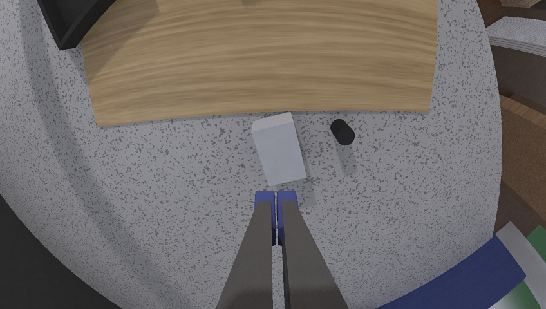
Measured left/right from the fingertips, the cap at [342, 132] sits 5.4 cm to the right.
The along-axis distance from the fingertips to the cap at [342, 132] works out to 7.4 cm.
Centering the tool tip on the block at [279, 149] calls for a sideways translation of 0.4 cm to the right.
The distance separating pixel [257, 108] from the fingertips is 9.7 cm.
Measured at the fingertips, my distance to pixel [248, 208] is 13.3 cm.
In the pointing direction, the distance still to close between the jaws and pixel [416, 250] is 9.6 cm.
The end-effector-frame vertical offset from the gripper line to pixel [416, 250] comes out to 19.4 cm down.
